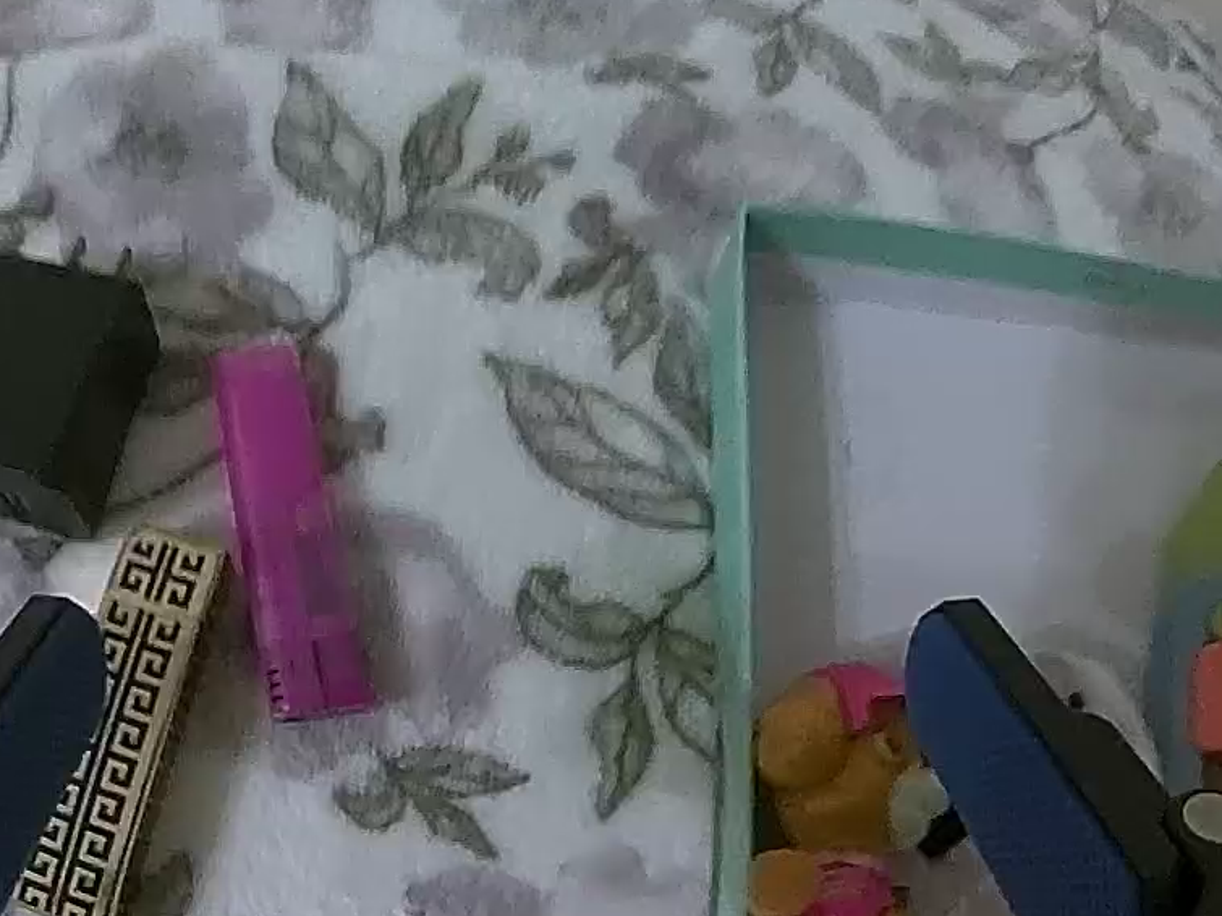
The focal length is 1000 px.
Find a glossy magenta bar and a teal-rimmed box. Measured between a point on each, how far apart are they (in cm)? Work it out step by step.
Glossy magenta bar: pixel (288, 533), depth ≈ 18.9 cm
Teal-rimmed box: pixel (727, 512), depth ≈ 19.1 cm
Offset in the image plane ≈ 8.6 cm
Depth offset = 19.1 − 18.9 = 0.2 cm
Total distance = √(offset in the image plane² + depth offset²) = √(8.6² + 0.2²) = 8.6 cm
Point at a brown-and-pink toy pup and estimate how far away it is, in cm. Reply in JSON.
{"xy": [827, 853], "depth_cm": 13.9}
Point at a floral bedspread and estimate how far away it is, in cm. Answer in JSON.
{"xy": [340, 25], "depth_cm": 27.4}
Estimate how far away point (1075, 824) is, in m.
0.068
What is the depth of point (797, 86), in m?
0.277
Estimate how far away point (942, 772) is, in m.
0.095
